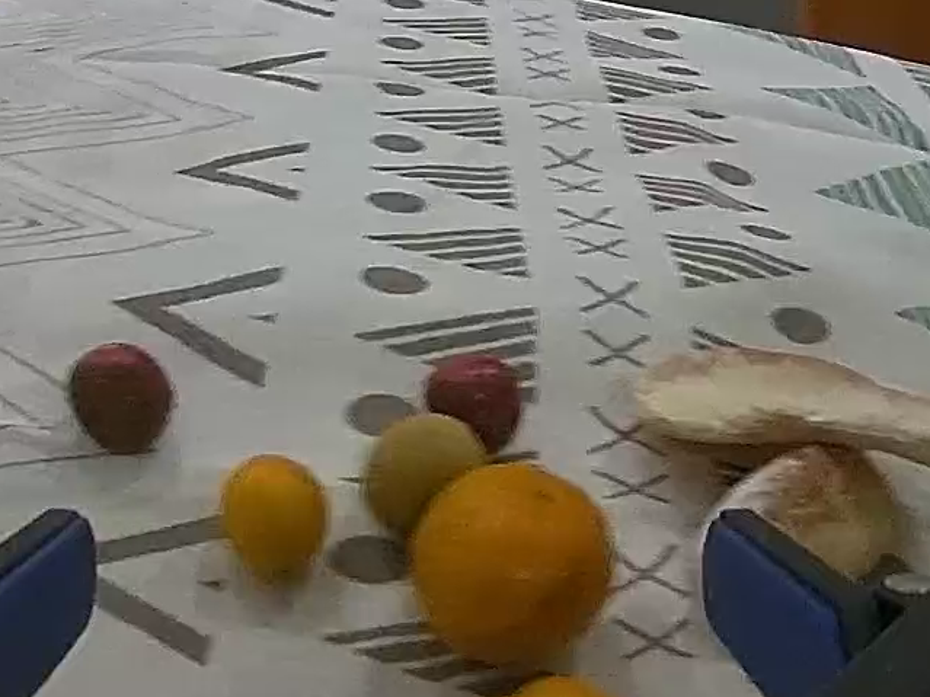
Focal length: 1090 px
### Measuring horizontal pixel position from the image's left edge, is the small brownish fruit seen at column 120, row 396 nearer to that edge than the orange fruit seen at column 507, row 553? Answer in JSON.
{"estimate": "yes"}

### Would a gripper nudging the small brownish fruit seen at column 120, row 396 straight to the image's vertical midline push it right or left? Answer in JSON.
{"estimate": "right"}

